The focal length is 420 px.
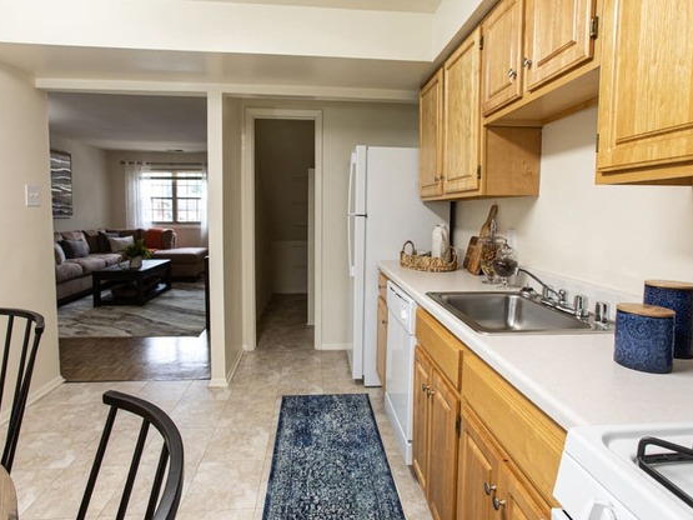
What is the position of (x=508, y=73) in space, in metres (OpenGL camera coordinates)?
(0.62, 0.71, -1.65)

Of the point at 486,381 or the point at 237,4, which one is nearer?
the point at 486,381

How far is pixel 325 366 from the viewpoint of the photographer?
134 inches

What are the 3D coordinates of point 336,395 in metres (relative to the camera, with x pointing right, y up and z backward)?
(-0.07, -0.92, -2.87)

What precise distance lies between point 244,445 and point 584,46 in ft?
7.37

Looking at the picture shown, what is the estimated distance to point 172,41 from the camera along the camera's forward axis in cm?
223

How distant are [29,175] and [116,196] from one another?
619 cm

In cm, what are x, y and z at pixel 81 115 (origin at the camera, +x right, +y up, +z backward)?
(-331, 180, -516)

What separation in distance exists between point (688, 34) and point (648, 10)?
142mm

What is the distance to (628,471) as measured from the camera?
1.92ft

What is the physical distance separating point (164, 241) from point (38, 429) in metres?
5.81

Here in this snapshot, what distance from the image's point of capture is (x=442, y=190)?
2.41 m

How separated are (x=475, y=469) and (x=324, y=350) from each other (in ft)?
8.77

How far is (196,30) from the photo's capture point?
7.34 ft

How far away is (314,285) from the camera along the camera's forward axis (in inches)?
167

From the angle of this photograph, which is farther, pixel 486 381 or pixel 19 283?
pixel 19 283

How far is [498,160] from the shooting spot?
1973 millimetres

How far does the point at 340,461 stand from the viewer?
2.10 m

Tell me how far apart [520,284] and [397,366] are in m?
0.73

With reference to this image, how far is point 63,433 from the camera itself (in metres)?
2.32

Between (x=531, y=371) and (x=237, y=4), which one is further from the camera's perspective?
(x=237, y=4)

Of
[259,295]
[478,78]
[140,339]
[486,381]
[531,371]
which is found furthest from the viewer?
[259,295]

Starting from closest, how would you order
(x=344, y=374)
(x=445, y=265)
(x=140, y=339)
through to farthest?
1. (x=445, y=265)
2. (x=344, y=374)
3. (x=140, y=339)
